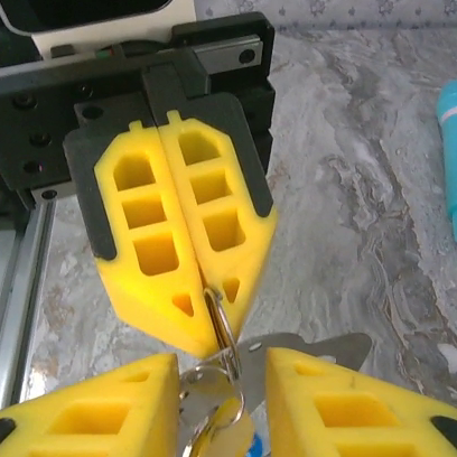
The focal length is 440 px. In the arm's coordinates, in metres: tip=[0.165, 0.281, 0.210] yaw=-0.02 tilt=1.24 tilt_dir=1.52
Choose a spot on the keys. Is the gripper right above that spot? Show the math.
Keys: pixel (208, 394)
Spot straight below the gripper: (217, 412)
Gap right in the picture ≈ -0.003 m
Gap up in the picture ≈ 0.004 m
Picture right, in the arm's axes = (cos(yaw), sin(yaw)) = (cos(-0.02), sin(-0.02)) = (1.000, -0.020)
Picture up, in the arm's axes = (-sin(yaw), cos(yaw)) = (0.020, 1.000)
Move = gap right × picture right + gap up × picture up = -0.003 × (1.000, -0.020) + 0.004 × (0.020, 1.000) = (-0.003, 0.004) m
New position = tip + move = (0.165, 0.281) + (-0.003, 0.004) = (0.162, 0.285) m
Length of the move = √((-0.003)² + 0.004²) = 0.005 m
Lined up (within 0.02 m)? 0.005 < 0.02, so yes
